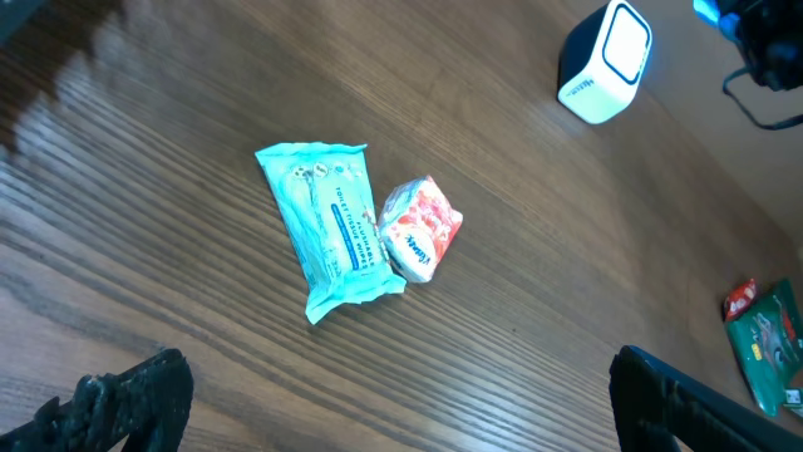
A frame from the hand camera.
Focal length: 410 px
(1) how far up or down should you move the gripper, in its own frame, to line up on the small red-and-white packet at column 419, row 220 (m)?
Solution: 0.061 m down
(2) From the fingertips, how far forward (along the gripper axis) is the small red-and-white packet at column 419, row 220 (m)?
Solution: 0.214 m
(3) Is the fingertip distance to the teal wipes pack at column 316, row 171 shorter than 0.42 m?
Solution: yes
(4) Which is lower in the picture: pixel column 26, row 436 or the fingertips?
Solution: pixel column 26, row 436
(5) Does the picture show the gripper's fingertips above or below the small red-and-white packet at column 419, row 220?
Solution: below
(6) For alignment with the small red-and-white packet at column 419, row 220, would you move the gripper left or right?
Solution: right
